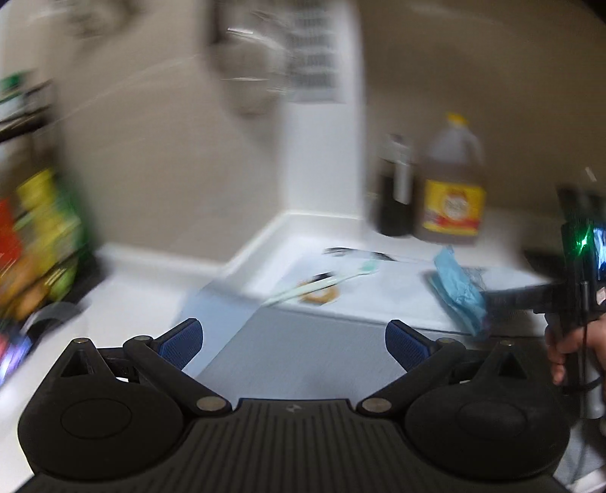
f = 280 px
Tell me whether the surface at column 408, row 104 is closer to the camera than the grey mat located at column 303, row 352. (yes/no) no
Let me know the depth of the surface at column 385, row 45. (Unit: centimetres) approx. 46.2 centimetres
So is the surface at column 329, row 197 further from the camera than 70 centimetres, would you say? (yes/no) no
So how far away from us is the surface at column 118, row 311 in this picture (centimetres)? approx. 38.0 centimetres
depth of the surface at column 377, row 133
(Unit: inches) approx. 22.3 inches
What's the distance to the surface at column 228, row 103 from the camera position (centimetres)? approx. 33.8 centimetres
